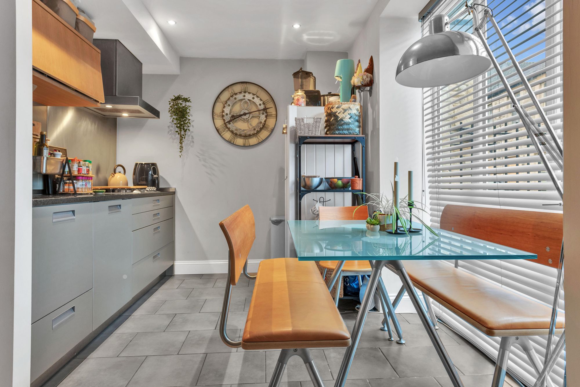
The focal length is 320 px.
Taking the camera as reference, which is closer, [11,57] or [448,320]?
[11,57]

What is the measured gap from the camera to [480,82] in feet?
6.24

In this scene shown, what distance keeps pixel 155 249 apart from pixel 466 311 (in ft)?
8.94

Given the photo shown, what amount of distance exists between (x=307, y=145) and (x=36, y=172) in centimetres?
197

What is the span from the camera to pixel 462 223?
176 cm

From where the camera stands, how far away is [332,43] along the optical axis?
3.43 meters

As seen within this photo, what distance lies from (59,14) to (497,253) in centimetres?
273

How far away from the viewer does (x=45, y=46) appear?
186cm

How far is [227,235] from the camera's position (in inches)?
45.0

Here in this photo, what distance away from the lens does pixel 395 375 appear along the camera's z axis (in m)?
1.62

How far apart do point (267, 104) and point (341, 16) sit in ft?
4.30

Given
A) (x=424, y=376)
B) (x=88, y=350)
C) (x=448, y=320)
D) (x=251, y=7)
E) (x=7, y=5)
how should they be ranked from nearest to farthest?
(x=7, y=5) → (x=424, y=376) → (x=88, y=350) → (x=448, y=320) → (x=251, y=7)

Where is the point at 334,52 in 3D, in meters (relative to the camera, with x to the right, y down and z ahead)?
(0.50, -1.59, 3.63)

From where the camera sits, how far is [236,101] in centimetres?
380

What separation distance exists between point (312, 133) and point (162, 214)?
5.82ft

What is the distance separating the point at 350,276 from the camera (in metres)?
2.70

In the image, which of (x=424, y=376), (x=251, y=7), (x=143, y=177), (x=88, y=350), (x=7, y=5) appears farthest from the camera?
(x=143, y=177)

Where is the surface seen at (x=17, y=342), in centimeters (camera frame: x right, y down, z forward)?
(-102, 56, 120)

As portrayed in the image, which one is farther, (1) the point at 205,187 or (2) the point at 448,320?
(1) the point at 205,187

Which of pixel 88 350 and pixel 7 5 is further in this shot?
pixel 88 350

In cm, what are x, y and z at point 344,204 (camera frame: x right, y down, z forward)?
(49, 10, 292)

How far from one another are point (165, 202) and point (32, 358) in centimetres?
212

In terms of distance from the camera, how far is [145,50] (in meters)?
3.14
